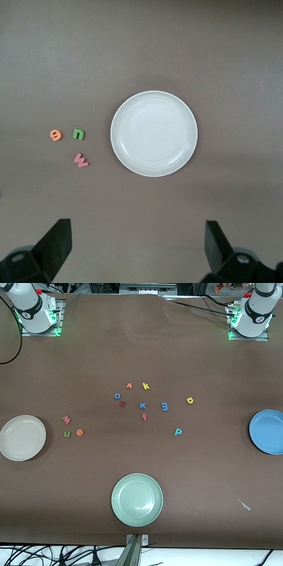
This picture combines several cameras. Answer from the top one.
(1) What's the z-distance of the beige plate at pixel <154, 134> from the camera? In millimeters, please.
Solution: Roughly 538 millimeters from the viewpoint.
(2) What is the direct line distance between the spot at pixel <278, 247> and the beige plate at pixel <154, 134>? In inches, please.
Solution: Looks like 17.5 inches.
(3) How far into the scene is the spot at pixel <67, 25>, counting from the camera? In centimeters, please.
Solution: Somewhere near 51.3 centimeters.
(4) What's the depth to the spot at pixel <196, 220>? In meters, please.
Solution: 0.573 meters from the camera.
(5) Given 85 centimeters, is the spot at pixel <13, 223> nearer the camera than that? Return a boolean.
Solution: True
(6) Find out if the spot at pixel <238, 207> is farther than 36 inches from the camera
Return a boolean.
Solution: False
